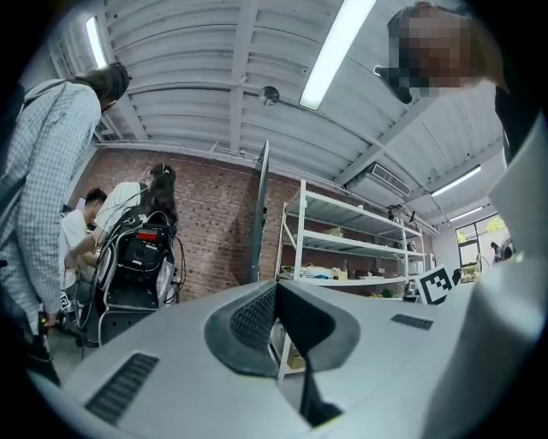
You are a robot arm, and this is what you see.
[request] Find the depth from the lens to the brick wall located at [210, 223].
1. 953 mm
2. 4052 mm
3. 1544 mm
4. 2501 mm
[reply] 3.
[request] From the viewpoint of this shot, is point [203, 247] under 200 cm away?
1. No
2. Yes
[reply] 2.
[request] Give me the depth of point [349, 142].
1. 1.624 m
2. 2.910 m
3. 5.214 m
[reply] 1.
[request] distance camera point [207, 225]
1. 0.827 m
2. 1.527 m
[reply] 2.
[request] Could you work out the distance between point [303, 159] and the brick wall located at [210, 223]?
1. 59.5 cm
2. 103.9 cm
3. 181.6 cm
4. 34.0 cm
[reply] 3.
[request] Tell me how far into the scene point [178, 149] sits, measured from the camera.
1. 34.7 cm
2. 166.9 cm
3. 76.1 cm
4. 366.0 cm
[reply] 2.
